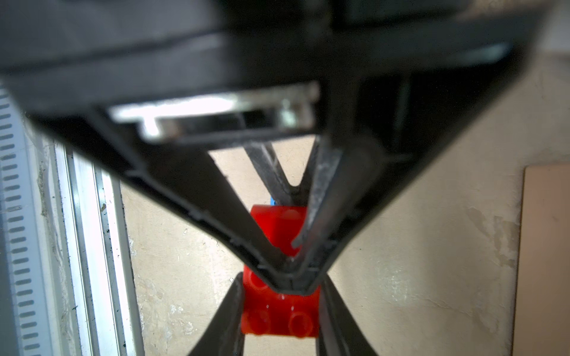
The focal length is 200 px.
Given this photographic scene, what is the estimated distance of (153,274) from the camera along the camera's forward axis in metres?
0.219

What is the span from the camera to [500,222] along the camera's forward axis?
208 millimetres

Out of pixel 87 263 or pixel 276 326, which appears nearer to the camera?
pixel 276 326

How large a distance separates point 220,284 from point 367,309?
0.519ft

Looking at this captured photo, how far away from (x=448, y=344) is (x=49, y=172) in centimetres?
46.6

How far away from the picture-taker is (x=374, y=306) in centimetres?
21.0

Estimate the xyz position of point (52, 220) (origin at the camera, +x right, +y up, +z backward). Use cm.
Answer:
(-25.5, -4.6, -22.2)

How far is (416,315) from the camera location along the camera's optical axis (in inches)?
8.20

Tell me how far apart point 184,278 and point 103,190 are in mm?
129

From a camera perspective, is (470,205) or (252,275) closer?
(252,275)

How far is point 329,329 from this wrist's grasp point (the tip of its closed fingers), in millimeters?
37

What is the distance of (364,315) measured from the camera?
21.0cm

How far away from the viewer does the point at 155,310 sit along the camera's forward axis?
21.8 cm

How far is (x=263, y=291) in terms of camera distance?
8.0 cm

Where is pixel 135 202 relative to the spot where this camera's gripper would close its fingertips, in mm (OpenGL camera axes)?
(-163, 24, -126)

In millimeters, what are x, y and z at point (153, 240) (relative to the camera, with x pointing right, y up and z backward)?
(-140, -66, -219)

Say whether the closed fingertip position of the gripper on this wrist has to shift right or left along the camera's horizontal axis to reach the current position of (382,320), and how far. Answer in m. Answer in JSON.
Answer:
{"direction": "right", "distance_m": 0.104}

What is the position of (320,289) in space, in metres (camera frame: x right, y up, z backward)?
(0.015, -0.040, -0.075)

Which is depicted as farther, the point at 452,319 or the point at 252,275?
the point at 452,319

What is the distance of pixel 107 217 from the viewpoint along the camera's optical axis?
0.730 ft

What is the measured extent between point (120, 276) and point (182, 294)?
0.072 metres

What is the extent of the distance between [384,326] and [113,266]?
0.299 metres

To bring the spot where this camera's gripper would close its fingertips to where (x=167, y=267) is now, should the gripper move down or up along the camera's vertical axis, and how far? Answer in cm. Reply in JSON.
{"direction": "down", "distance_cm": 4.2}

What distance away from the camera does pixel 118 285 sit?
0.220 m

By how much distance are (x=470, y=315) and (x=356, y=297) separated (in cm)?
11.8
